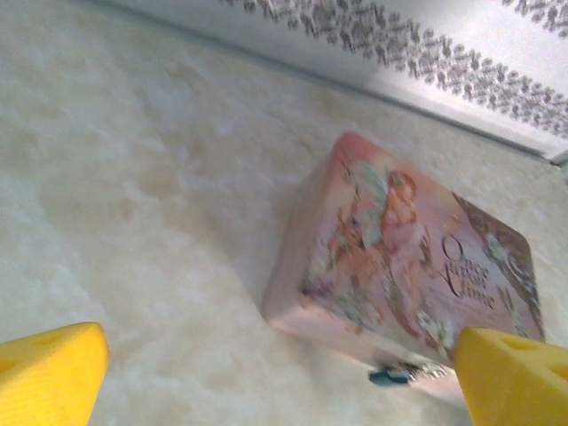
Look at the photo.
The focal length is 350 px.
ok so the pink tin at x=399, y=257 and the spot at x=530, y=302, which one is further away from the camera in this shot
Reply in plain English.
Seen from the camera, of the pink tin at x=399, y=257 and the spot at x=530, y=302 the further one is the spot at x=530, y=302.

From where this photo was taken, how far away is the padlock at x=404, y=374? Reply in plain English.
The padlock at x=404, y=374 lies at roughly 28.1 cm from the camera.

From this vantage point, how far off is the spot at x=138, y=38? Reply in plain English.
From where the picture was taken, the spot at x=138, y=38 is about 38.6 cm away.

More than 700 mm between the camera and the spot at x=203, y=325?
No

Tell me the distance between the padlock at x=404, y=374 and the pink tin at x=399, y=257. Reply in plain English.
The distance separating the padlock at x=404, y=374 and the pink tin at x=399, y=257 is roughly 9.4 cm.

